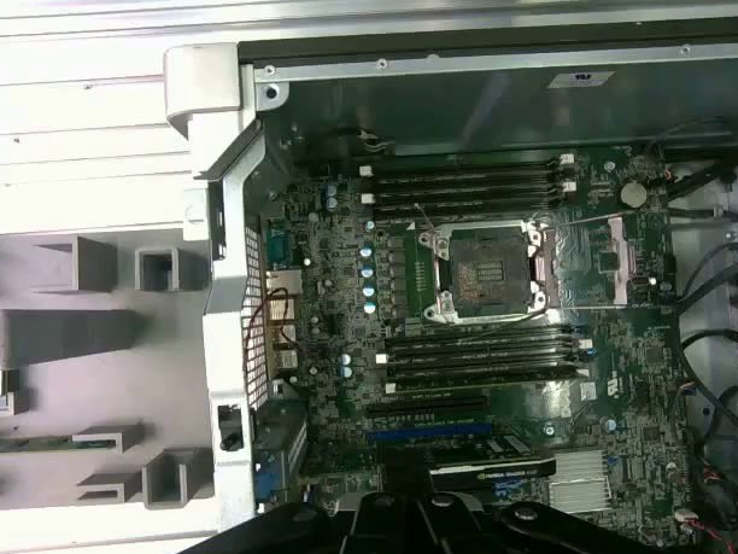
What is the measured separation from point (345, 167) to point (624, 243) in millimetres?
200

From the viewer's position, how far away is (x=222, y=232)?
22.6 cm

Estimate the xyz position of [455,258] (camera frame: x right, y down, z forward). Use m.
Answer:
(0.064, -0.013, 0.356)

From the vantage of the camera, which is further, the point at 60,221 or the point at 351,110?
the point at 60,221

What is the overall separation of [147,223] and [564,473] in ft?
1.214

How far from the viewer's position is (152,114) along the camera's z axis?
38.4 cm

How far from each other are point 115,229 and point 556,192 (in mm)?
343

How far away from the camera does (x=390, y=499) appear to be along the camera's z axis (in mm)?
113

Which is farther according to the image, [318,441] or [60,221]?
[60,221]

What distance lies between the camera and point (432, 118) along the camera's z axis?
0.952ft

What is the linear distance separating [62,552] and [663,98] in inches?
20.51

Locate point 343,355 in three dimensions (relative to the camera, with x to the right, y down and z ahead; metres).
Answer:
(-0.019, 0.057, 0.345)

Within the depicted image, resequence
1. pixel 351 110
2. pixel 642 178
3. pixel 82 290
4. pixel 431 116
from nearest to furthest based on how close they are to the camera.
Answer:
pixel 351 110 < pixel 431 116 < pixel 82 290 < pixel 642 178

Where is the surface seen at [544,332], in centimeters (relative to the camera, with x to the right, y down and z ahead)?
(13.1, 4.1, 35.4)

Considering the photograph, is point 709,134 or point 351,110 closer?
point 351,110

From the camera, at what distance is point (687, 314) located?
1.219ft

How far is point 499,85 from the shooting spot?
0.242 metres

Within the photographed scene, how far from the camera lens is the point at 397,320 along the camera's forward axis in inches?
14.03

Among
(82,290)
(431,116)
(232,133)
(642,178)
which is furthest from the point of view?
(642,178)

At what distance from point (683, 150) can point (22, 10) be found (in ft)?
1.785

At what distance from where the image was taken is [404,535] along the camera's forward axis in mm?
97

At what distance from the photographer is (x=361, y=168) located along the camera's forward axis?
34.7cm

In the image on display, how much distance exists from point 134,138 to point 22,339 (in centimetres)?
20.2
